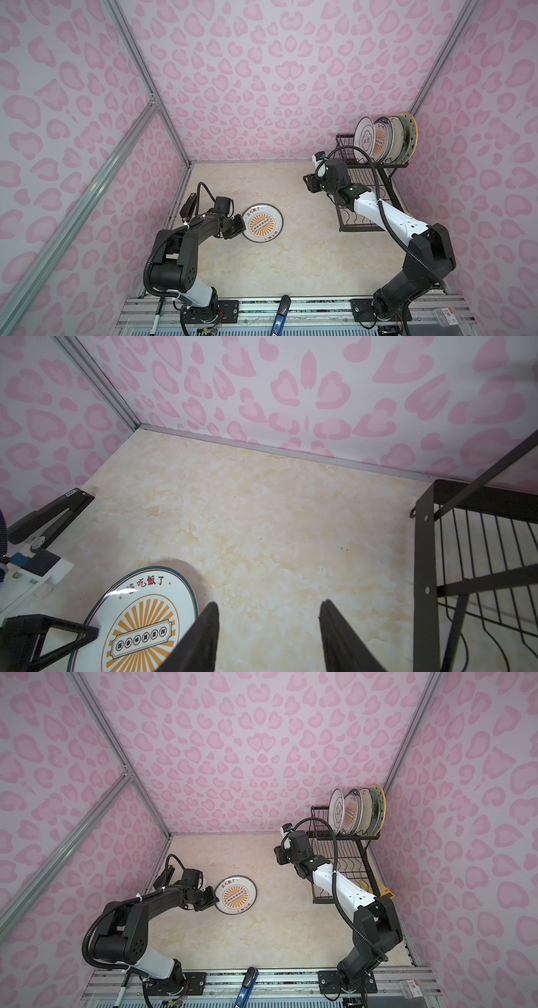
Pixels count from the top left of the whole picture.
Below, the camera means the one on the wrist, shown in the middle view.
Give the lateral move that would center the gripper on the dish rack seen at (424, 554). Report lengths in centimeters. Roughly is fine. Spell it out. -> Twenty-one centimetres right.
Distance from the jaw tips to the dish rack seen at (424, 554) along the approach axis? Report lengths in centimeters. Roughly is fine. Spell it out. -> Thirteen centimetres.
